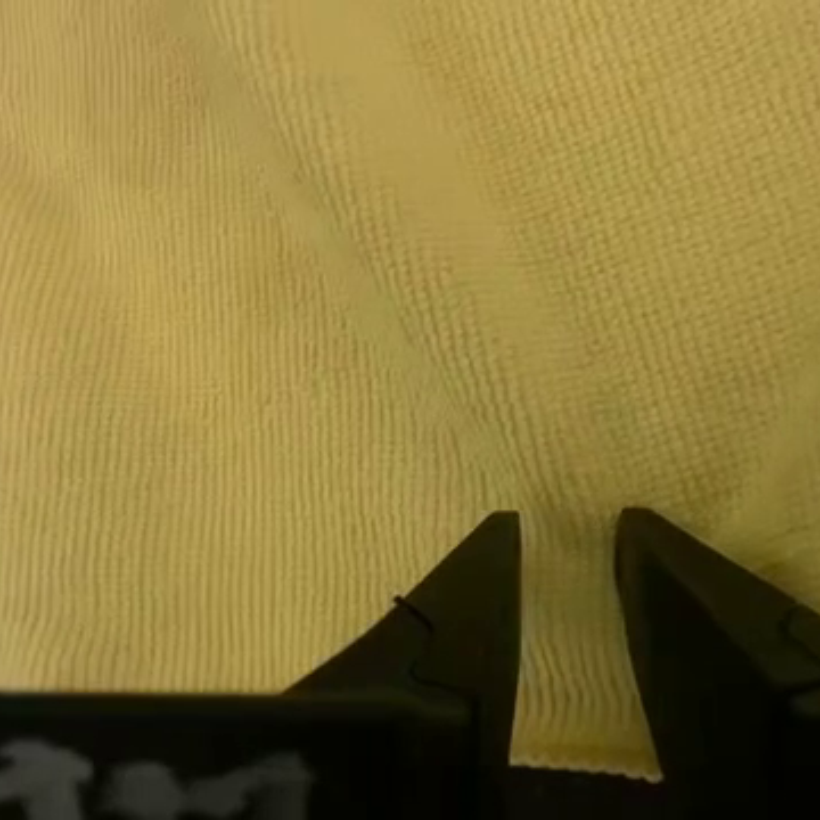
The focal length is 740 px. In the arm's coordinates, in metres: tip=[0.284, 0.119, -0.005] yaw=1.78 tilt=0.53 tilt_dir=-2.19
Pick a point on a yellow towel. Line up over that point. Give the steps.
Yellow towel: pixel (750, 265)
Where the gripper would land: (571, 538)
Offset right in the image ≈ 0.026 m
Offset up in the image ≈ 0.040 m
Image right, in the arm's axes = (cos(yaw), sin(yaw)) = (cos(1.78), sin(1.78)) = (-0.208, 0.978)
Image up, in the arm's axes = (-sin(yaw), cos(yaw)) = (-0.978, -0.208)
Move = offset right × image right + offset up × image up = 0.026 × (-0.208, 0.978) + 0.040 × (-0.978, -0.208) = (-0.045, 0.017) m
Goal = tip + move = (0.284, 0.119) + (-0.045, 0.017) = (0.239, 0.136) m
Length of the move = √((-0.045)² + 0.017²) = 0.048 m
Lined up already (within 0.02 m)? 0.048 ≥ 0.02, so no
